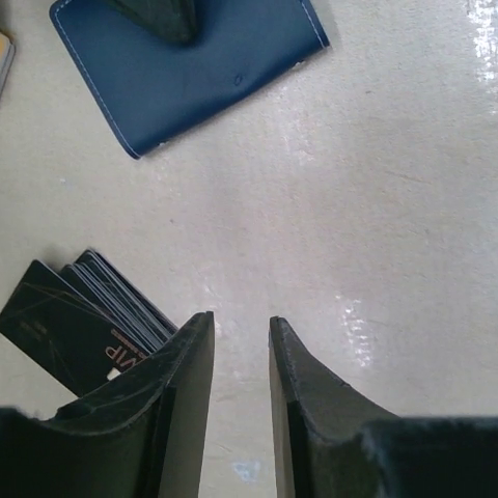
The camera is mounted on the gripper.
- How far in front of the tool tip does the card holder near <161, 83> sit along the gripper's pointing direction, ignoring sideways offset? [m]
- Approximately 0.108 meters.
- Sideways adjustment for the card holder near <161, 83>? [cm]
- I'd say 3.8 centimeters to the left.
